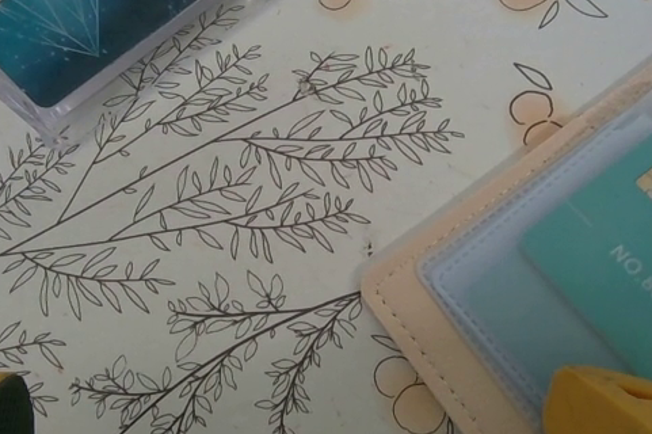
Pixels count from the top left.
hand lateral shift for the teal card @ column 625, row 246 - right: 64 mm
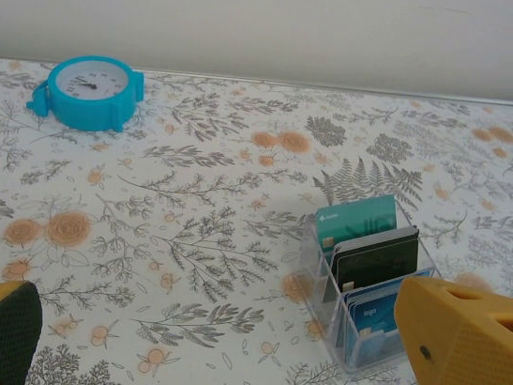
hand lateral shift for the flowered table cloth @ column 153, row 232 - left: 59 mm
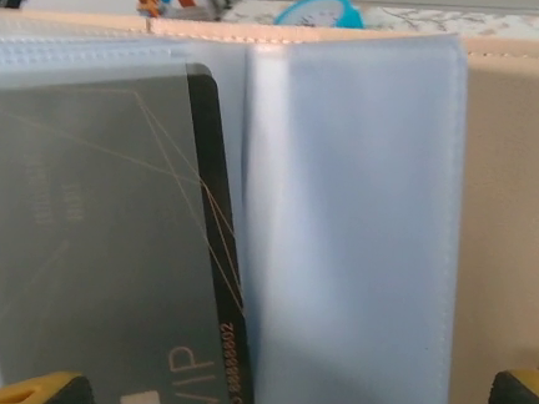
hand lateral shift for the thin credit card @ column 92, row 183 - left: 42 mm
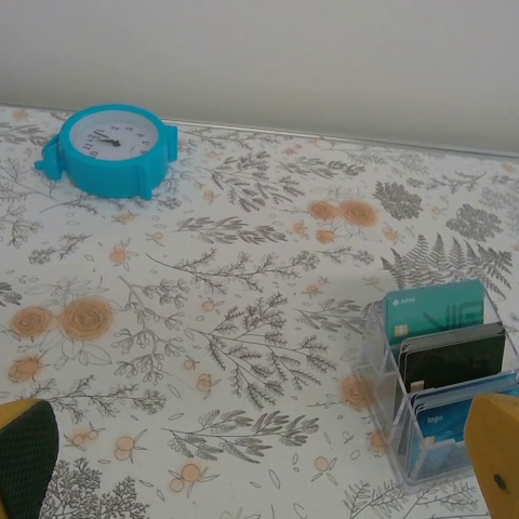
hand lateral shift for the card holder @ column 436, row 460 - right: 123 mm
